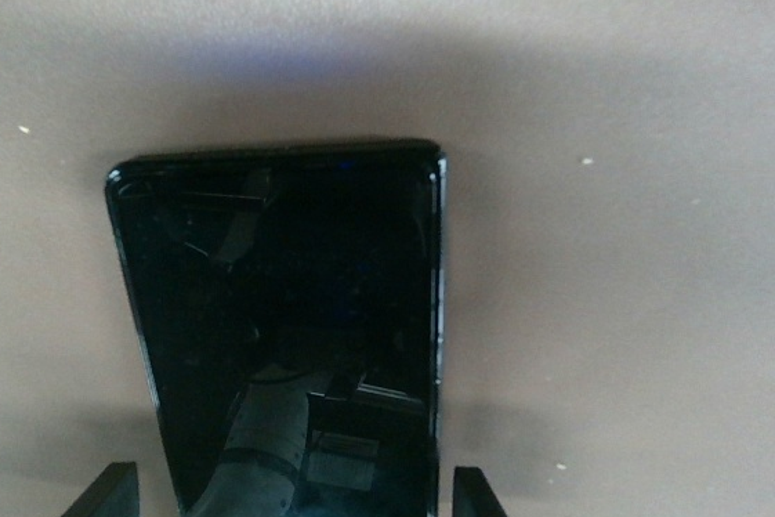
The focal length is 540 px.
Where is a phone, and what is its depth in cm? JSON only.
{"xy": [282, 267], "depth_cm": 11.7}
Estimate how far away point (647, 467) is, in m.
0.149
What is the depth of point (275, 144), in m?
0.115
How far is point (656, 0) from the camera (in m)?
0.101
